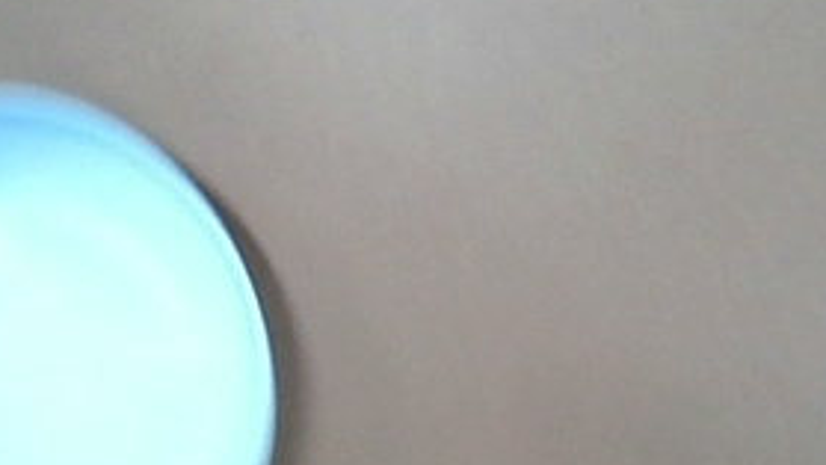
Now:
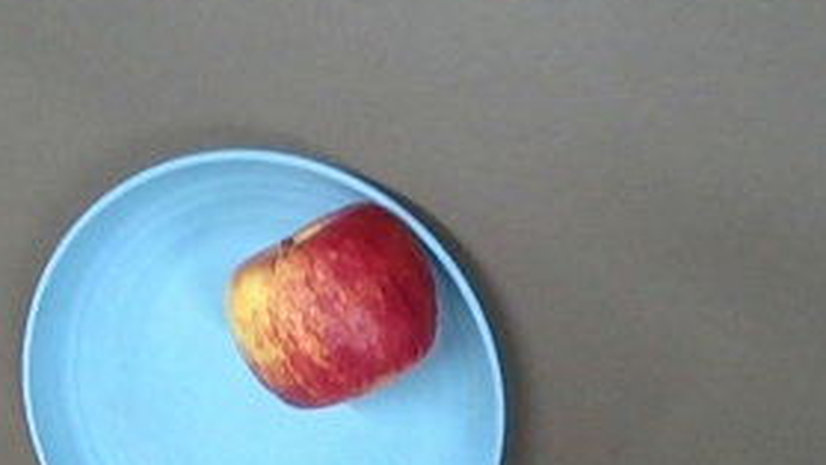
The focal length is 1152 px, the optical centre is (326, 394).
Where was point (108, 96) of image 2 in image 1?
out of view
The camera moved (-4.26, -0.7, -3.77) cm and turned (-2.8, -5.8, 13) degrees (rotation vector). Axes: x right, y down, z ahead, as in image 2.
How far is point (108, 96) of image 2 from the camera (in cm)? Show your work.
Match in image 1: out of view, so can't triangulate
Estimated depth: about 46.0 cm
